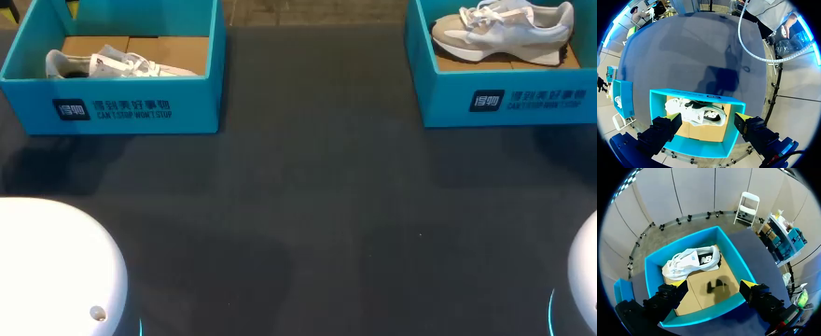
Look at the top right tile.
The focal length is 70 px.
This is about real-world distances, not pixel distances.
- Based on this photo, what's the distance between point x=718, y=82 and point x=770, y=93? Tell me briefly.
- Somewhere around 149.4 cm.
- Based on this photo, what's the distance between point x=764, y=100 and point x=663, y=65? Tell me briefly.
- Somewhere around 66.5 cm.
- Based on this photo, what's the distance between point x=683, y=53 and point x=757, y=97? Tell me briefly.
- Somewhere around 50.6 cm.
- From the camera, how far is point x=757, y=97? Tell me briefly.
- Around 37.0 cm.
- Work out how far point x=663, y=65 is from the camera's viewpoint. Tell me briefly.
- Looks like 37.4 cm.
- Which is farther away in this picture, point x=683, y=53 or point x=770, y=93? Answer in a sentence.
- The more distant is point x=770, y=93.
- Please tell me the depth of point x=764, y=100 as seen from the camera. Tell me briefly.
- Around 37.0 cm.
